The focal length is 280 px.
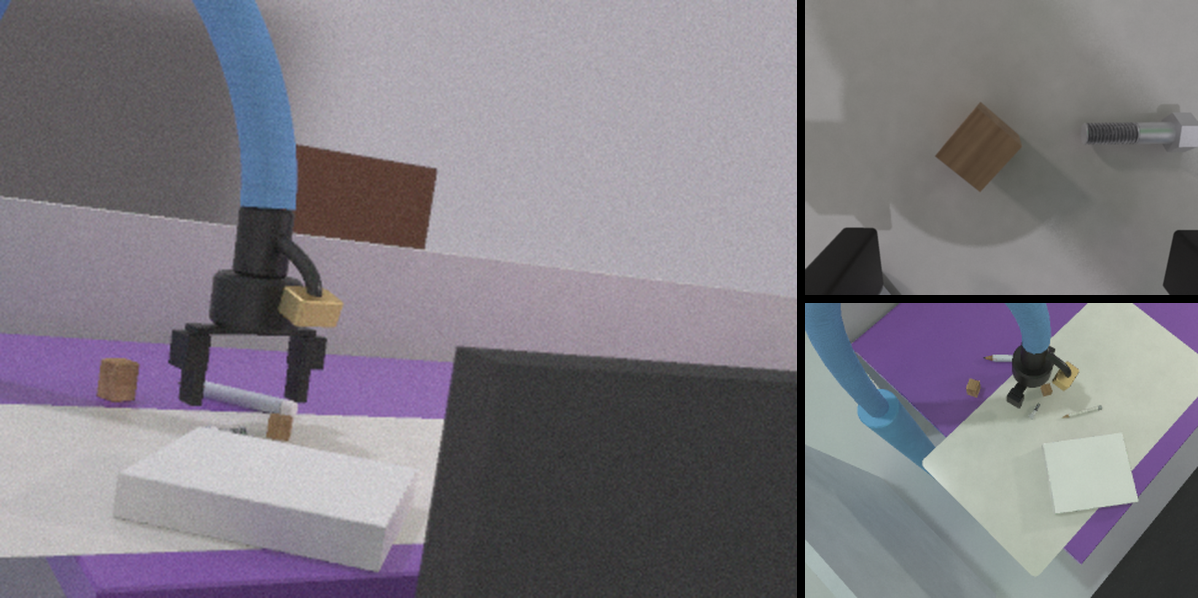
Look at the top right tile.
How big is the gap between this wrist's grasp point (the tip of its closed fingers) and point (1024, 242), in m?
0.02

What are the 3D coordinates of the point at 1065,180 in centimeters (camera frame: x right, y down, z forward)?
(2.5, 1.3, 11.2)

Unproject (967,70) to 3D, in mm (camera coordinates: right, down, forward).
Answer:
(-12, -27, 102)

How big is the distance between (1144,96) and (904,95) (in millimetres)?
88

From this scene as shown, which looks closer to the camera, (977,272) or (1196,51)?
(1196,51)

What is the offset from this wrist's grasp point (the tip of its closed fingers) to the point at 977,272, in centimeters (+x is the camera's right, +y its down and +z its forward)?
(-1.9, 1.7, 2.7)

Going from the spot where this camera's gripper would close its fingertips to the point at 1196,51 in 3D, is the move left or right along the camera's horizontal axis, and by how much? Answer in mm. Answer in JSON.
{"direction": "right", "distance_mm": 61}

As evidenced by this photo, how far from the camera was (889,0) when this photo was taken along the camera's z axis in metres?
0.10

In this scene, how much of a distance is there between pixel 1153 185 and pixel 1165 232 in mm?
22

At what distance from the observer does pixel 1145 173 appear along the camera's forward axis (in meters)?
0.11

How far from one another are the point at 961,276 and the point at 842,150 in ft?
0.23

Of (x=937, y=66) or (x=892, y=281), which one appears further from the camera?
(x=892, y=281)

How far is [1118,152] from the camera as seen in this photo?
0.359 feet

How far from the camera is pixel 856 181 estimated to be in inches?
4.43

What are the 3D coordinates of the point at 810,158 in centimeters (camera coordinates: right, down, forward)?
(-7.4, 0.4, 11.0)

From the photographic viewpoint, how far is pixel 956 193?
0.373 ft

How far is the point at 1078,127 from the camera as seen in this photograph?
107mm

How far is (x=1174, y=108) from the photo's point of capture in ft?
0.34

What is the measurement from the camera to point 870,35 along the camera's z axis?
0.10 meters

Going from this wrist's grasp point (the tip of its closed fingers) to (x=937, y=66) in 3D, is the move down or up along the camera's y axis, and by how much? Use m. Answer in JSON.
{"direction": "up", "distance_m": 0.066}

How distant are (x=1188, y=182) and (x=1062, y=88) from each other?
0.208 feet

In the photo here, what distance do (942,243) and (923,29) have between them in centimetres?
8.4

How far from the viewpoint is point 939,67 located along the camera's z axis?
101 mm

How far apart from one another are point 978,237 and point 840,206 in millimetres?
57
